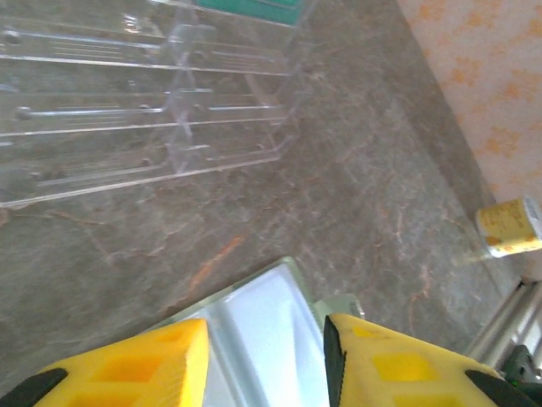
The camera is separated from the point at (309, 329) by 24.0 cm.
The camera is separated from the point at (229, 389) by 19.1 cm.
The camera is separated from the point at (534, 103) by 56.3 cm.
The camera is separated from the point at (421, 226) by 40.4 cm.
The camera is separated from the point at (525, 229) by 45.7 cm.
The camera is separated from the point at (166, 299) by 19.6 cm.
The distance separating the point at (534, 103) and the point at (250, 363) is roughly 61.8 cm.
